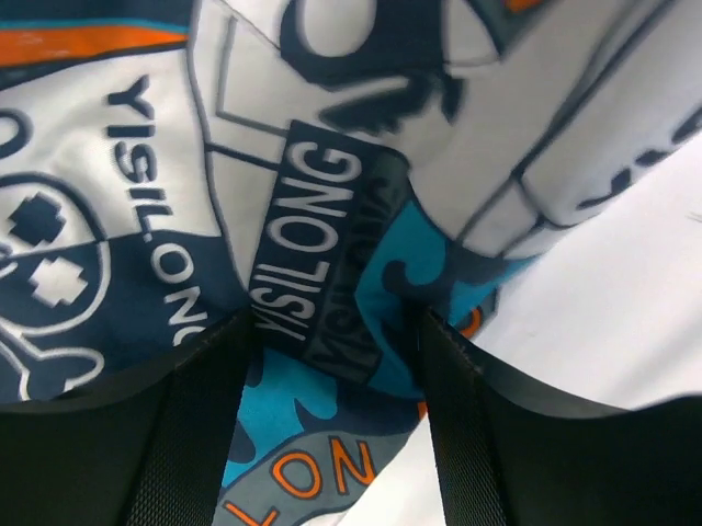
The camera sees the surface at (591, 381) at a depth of 17 centimetres.
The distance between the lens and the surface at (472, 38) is 10 centimetres.
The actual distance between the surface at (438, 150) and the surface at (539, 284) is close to 7 centimetres.
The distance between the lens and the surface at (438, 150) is 12 centimetres.
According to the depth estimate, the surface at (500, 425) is 7 centimetres from the camera.
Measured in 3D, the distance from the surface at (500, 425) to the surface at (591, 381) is 13 centimetres.
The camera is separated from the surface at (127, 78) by 11 centimetres.
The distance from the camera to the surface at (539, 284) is 16 centimetres.
